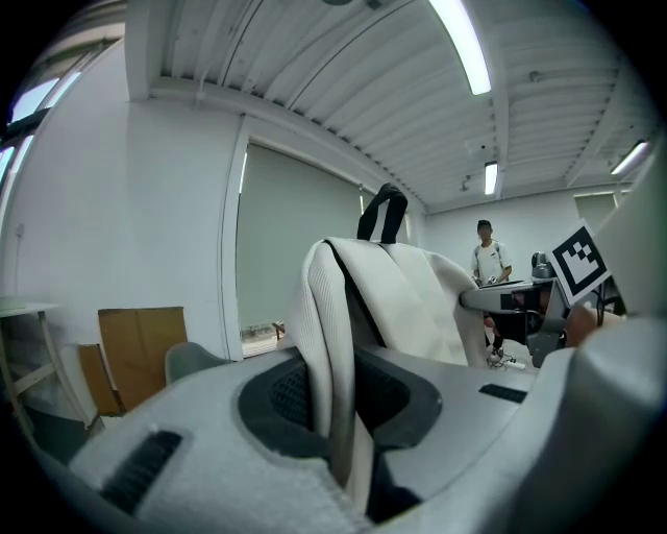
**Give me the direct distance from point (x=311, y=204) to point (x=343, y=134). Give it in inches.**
Best guess: 41.6 in.

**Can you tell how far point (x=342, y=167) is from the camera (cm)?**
Roughly 191.0 cm.

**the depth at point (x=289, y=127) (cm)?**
Looks like 129.0 cm.

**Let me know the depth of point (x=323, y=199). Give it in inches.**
It's roughly 72.6 in from the lens.

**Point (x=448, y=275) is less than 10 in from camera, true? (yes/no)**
yes

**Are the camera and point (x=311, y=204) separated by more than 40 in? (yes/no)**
yes

